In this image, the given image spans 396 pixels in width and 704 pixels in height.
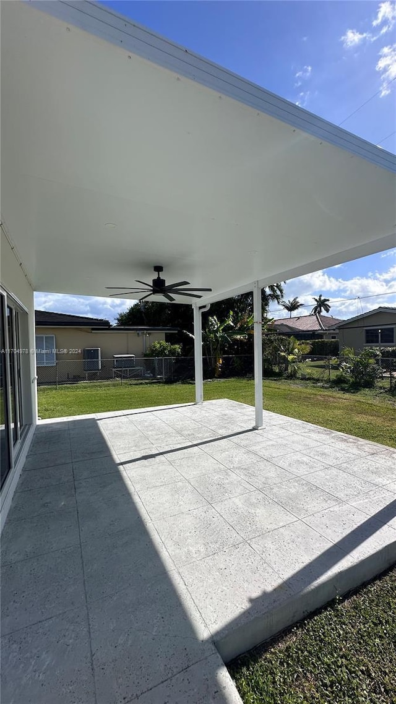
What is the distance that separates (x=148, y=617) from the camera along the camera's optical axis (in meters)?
1.78

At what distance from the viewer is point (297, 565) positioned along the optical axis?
2125 mm

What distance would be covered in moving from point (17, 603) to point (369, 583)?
240cm

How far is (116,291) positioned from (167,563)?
620cm

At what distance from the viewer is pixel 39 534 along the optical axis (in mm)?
2600

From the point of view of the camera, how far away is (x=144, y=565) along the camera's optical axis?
2193mm

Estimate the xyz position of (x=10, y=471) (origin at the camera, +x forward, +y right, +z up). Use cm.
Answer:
(344, -215, -138)

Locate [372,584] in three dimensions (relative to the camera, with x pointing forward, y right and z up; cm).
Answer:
(214, 125, -167)

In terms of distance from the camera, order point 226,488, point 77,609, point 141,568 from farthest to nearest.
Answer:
point 226,488, point 141,568, point 77,609

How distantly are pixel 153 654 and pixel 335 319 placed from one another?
35.9 metres

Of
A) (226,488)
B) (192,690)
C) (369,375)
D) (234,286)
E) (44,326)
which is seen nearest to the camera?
(192,690)

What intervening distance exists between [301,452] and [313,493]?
4.16ft

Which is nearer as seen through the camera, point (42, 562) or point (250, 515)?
point (42, 562)

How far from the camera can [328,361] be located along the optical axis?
11.7m

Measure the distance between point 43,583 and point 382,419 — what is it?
648 cm

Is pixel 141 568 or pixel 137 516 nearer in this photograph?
pixel 141 568

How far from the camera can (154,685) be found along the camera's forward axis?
1420 mm

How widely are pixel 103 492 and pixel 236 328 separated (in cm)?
1219

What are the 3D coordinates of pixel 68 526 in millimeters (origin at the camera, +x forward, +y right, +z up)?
(2721, -1179, -1584)

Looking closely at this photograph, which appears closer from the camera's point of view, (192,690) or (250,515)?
(192,690)

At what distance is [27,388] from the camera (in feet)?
18.4

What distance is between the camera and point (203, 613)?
5.86 ft

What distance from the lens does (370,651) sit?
5.38 feet
